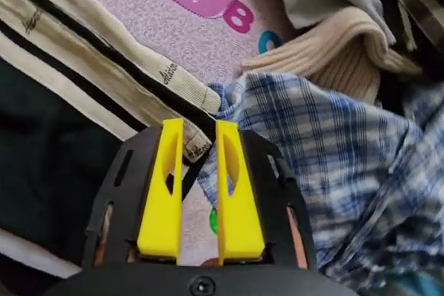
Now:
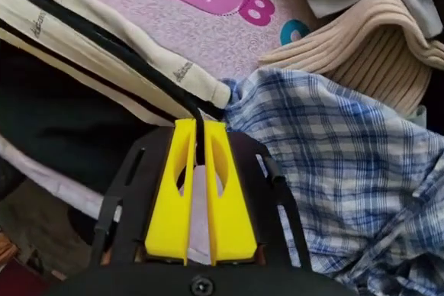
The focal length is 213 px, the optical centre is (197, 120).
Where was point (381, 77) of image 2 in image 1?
[347, 79]
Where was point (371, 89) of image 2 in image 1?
[340, 89]
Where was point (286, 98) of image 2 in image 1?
[275, 101]
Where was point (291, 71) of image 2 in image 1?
[280, 74]
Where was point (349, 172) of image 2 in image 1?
[333, 164]
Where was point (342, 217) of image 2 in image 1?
[331, 207]
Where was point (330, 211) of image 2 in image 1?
[319, 205]
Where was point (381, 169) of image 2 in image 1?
[359, 155]
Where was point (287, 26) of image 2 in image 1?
[264, 36]
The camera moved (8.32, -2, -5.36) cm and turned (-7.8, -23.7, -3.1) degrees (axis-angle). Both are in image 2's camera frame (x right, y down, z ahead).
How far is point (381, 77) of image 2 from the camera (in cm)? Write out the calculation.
In image 1: (347, 79)
Lens distortion: too large to triangulate
Depth by eye ≈ 19.4 cm
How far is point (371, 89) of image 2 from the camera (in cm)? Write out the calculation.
In image 1: (340, 89)
Lens distortion: too large to triangulate
Depth by eye ≈ 20.4 cm
